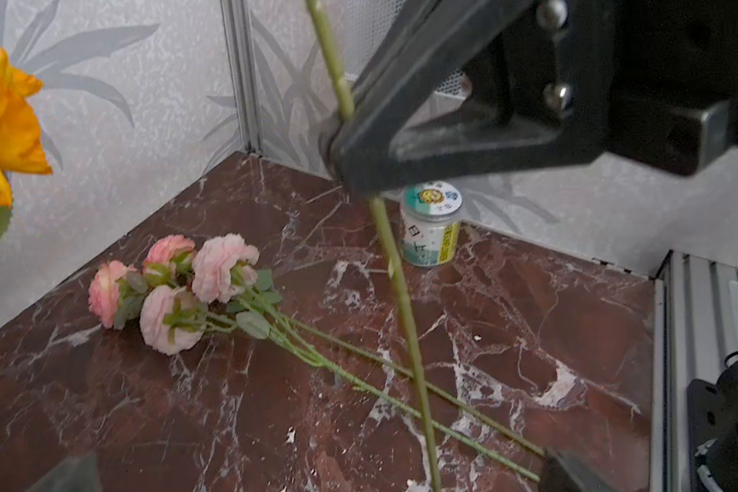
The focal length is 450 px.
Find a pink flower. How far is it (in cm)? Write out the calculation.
Pixel: (225, 253)
Edges: (193, 266), (254, 270)
Apparent size = sqrt((254 - 193)^2 + (270 - 266)^2) = 61 px
True size: about 6.8 cm
Depth = focal length * true size / apparent size = 450 * 6.8 / 61 = 50.2 cm
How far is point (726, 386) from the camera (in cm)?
36.5
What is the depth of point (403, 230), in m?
0.627
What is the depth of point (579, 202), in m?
0.672
